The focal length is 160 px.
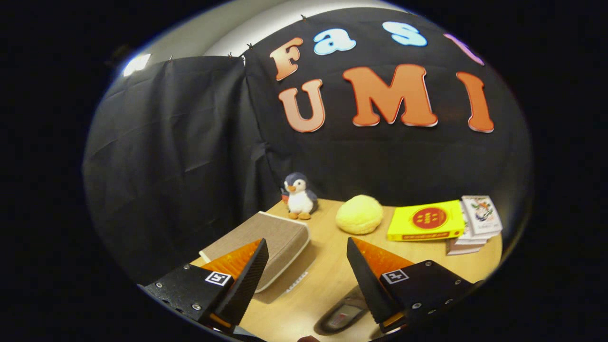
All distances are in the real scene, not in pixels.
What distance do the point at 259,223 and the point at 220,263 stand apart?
1.137ft

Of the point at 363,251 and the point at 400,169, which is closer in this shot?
the point at 363,251

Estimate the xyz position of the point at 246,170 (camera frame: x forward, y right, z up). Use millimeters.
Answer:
(1040, -438, 57)

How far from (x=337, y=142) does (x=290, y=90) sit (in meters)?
0.442

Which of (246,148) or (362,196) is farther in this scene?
(246,148)

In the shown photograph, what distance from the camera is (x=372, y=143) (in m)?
0.632

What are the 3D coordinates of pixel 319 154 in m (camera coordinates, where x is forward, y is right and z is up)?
(0.839, 0.058, 0.144)

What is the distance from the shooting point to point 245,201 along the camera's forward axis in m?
1.047

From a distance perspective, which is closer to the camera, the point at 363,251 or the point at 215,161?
the point at 363,251

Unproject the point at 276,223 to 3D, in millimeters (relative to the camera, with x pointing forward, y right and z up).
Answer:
(403, -88, -146)

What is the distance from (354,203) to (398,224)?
0.612ft

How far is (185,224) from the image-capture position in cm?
69.6

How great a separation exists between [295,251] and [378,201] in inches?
21.55

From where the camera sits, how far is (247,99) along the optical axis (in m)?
0.956

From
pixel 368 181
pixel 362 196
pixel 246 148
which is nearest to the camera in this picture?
pixel 362 196

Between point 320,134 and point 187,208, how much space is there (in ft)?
3.041

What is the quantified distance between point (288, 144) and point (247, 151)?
309 millimetres

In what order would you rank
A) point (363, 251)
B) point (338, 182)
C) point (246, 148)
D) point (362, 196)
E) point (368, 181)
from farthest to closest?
point (246, 148), point (338, 182), point (368, 181), point (362, 196), point (363, 251)

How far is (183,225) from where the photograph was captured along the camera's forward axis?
0.683 meters

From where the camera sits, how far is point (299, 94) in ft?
2.422

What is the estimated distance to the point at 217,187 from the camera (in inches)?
34.99

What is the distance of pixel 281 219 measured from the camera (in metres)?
0.423

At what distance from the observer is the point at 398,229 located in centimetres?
42.6
